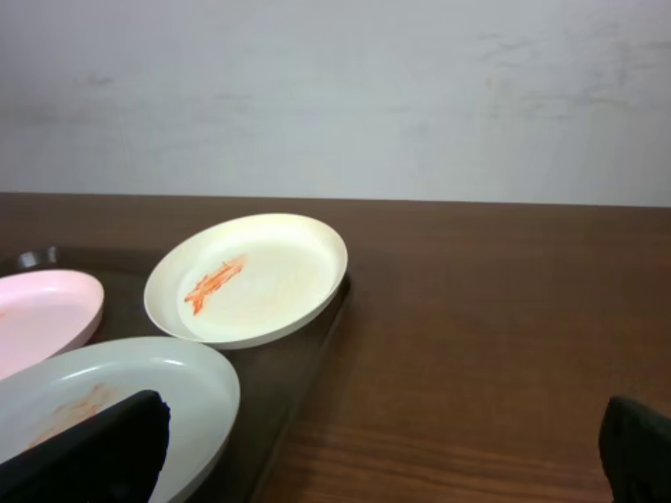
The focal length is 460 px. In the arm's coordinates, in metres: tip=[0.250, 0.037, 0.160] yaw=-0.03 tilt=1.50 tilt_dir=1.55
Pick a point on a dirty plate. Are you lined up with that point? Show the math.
Dirty plate: at (243, 284)
Spot straight below the gripper: below the image
Error right in the image: about -0.146 m
Error up in the image: about 0.304 m
Image right, in the arm's axes = (cos(yaw), sin(yaw)) = (cos(-0.03), sin(-0.03)) = (1.000, -0.030)
Image up, in the arm's axes = (-sin(yaw), cos(yaw)) = (0.030, 1.000)
Move = error right * image right + error up * image up = -0.146 * (1.000, -0.030) + 0.304 * (0.030, 1.000) = (-0.137, 0.308) m
Goal = tip + move = (0.250, 0.037) + (-0.137, 0.308) = (0.113, 0.345) m
Distance to move = sqrt((-0.137)^2 + 0.308^2) = 0.337 m
Lined up (within 0.02 m)? 0.337 >= 0.02, so no
